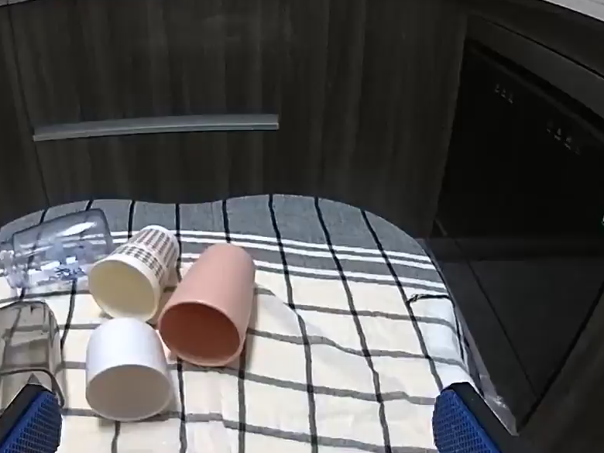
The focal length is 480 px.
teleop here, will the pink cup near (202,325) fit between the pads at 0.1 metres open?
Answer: Yes
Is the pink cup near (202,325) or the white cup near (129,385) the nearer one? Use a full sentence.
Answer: Depth-wise, of the pink cup near (202,325) and the white cup near (129,385), the nearer is the white cup.
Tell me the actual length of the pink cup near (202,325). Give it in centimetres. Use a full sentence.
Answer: The estimate for the length of the pink cup near (202,325) is 11.6 centimetres.
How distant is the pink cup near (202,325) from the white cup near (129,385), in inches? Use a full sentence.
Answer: Going straight from the white cup near (129,385) to the pink cup near (202,325) covers 3.7 inches.
